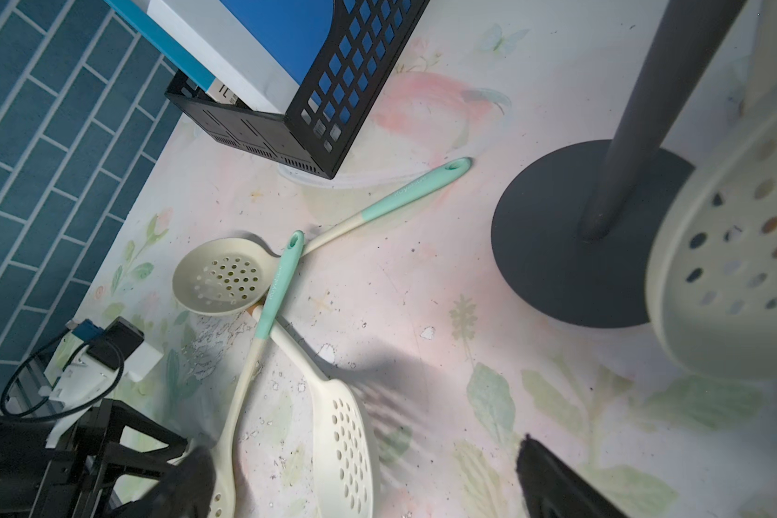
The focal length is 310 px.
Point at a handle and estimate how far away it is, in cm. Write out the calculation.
Location: (442, 176)
Edge pixels: (307, 243), (472, 161)
Span in the image = √((472 − 307)² + (243 − 161)²) = 184 px
Physical span ≈ 18.0 cm
Distance = focal length × physical span ÷ span in the image = 310 × 18.0 ÷ 184 = 30.3 cm
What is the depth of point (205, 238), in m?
0.44
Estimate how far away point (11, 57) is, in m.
0.44
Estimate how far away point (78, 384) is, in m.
0.24
